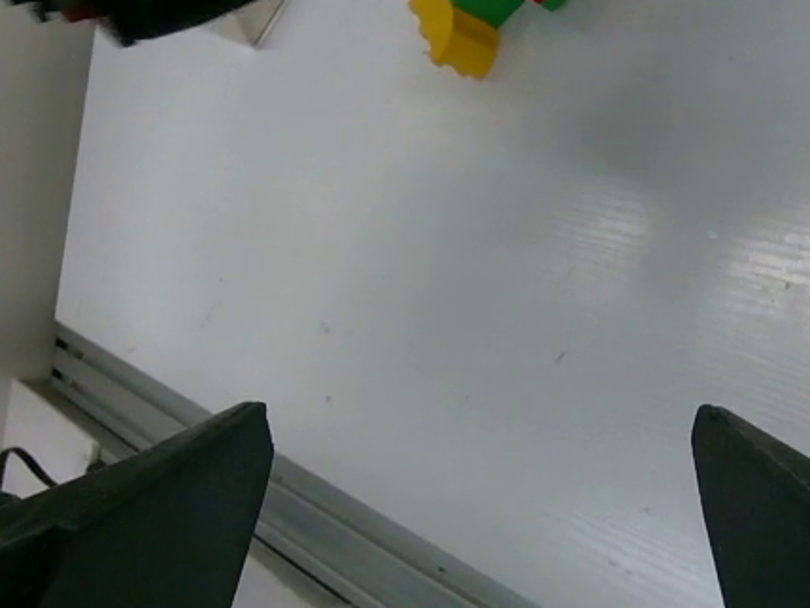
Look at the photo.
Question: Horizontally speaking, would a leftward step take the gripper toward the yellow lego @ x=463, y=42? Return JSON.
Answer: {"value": true}

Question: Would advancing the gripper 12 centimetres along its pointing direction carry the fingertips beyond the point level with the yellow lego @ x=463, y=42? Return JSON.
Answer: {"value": false}

